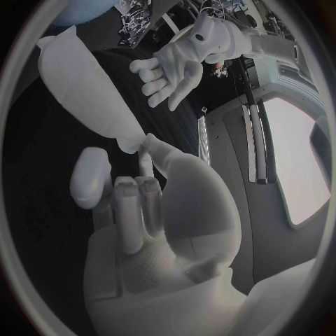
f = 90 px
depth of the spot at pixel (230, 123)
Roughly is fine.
I'd say 184 centimeters.
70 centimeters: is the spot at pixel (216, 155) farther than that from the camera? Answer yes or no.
yes
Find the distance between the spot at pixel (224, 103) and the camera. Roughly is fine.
Looks like 228 centimeters.
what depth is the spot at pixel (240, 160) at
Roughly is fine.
It's about 132 centimeters away.
